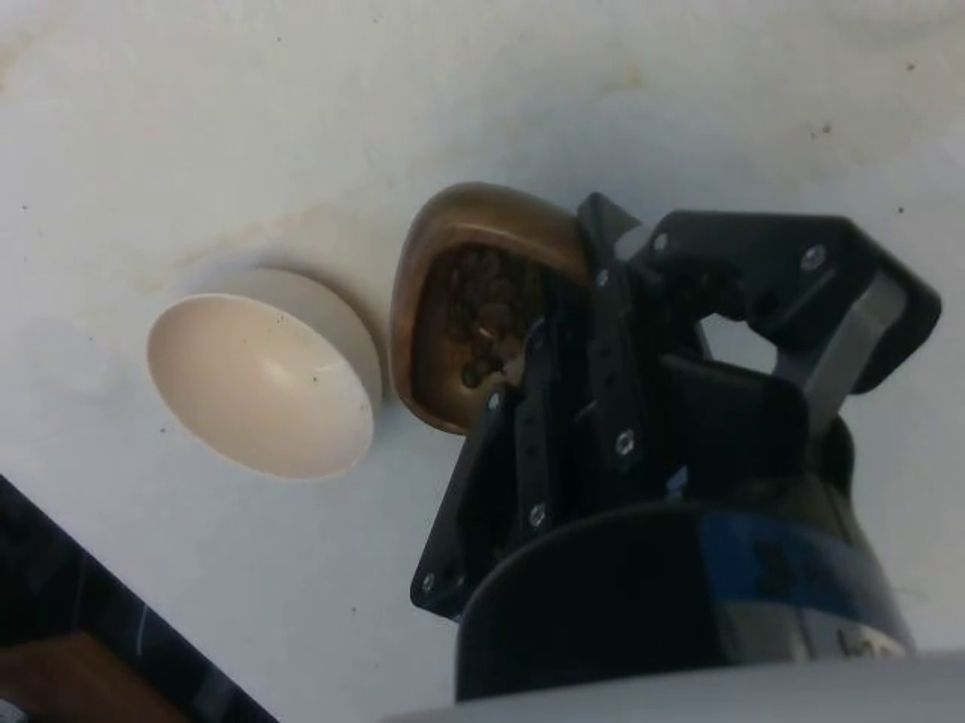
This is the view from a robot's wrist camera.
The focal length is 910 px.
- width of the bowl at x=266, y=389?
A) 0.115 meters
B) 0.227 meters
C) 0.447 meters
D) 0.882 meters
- A
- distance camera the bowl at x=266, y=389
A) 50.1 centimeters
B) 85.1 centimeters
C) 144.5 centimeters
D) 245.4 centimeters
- A
